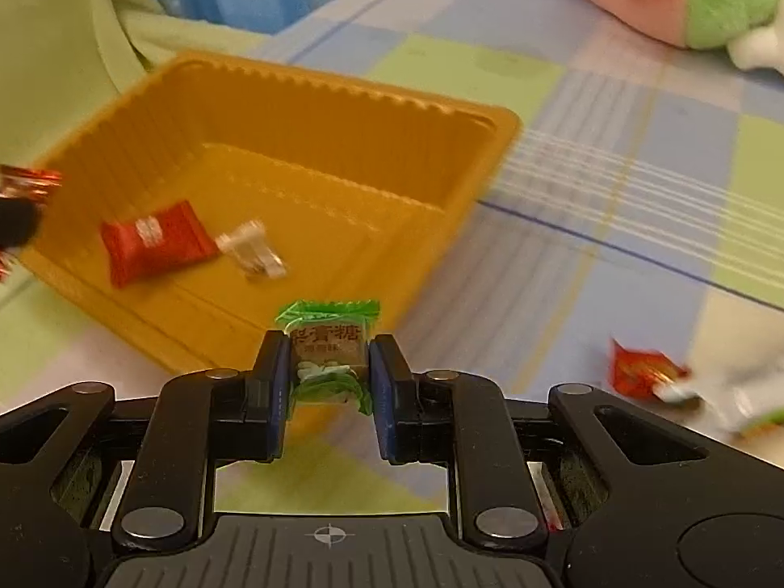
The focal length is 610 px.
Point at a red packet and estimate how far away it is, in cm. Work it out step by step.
Position in the image: (144, 248)
Edges: (148, 215), (167, 272)
Size in pixels = √((167 - 148)² + (272 - 215)²) = 60 px
True size ≈ 3.6 cm
Distance from the camera = focal length · true size / size in pixels = 610 · 3.6 / 60 = 36.6 cm
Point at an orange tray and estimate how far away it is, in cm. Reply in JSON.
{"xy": [363, 178], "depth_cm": 39.2}
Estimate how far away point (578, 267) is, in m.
0.313
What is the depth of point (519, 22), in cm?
53.2
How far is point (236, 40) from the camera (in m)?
1.036
